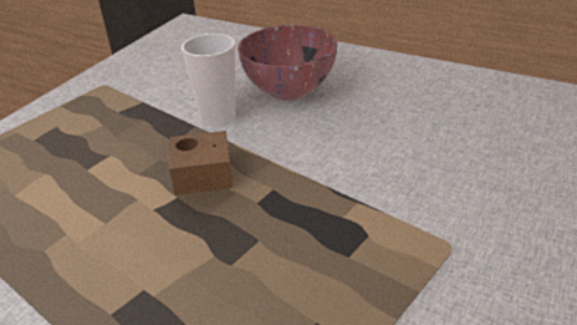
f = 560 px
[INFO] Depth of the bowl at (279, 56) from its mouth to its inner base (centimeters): 7 centimeters
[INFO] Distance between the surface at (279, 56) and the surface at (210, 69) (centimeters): 18 centimeters
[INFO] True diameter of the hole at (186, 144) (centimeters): 3 centimeters
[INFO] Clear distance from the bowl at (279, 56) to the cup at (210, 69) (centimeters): 2 centimeters
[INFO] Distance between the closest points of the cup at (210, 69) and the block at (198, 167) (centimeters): 7 centimeters
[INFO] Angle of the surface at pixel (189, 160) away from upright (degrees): 88°
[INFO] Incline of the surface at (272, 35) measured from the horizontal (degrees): 82°
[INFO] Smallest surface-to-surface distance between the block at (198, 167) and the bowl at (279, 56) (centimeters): 11 centimeters
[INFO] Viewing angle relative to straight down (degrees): 54°
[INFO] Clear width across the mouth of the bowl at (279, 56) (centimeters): 13 centimeters
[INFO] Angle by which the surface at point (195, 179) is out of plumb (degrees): 0°
